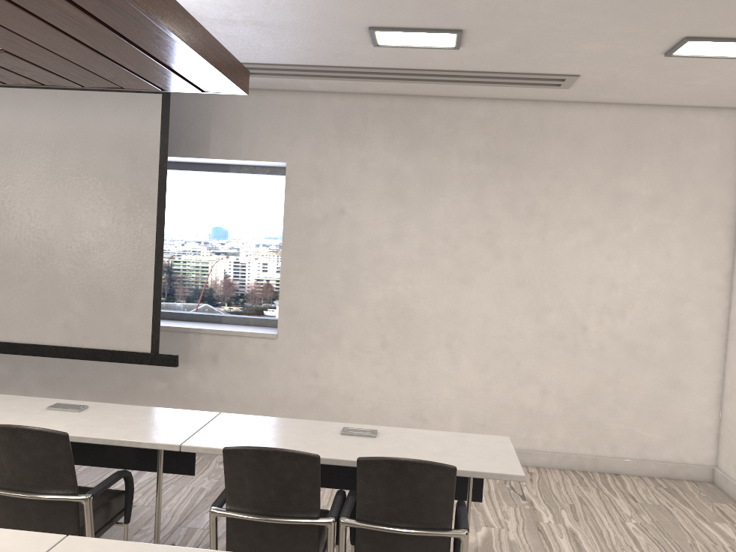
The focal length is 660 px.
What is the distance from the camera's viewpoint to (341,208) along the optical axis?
545cm

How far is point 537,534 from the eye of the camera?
13.4 ft

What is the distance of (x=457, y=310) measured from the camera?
540 cm

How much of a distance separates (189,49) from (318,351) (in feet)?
10.6

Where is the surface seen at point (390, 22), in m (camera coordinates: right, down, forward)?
(0.12, -1.38, 3.62)

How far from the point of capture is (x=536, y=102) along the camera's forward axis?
526 centimetres

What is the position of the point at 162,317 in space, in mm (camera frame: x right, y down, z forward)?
(-1860, 376, 6017)

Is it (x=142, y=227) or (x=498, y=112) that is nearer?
(x=142, y=227)

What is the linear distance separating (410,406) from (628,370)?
5.80ft

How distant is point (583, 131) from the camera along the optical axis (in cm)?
524

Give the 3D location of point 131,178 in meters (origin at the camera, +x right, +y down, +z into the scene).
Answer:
(-1.76, -0.72, 4.94)

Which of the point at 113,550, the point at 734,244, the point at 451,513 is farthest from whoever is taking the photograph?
the point at 734,244

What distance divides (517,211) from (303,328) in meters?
1.98

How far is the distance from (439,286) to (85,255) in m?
2.74

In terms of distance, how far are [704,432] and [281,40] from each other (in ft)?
14.2

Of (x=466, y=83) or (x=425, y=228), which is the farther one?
(x=425, y=228)

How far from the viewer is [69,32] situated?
8.38ft

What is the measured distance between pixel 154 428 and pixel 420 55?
273 cm

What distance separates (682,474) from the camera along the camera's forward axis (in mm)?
5260

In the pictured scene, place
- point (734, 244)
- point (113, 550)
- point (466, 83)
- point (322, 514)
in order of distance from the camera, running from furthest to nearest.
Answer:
1. point (734, 244)
2. point (466, 83)
3. point (322, 514)
4. point (113, 550)

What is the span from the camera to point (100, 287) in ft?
16.4

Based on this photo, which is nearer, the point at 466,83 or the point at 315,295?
the point at 466,83

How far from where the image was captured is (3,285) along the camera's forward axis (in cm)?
508
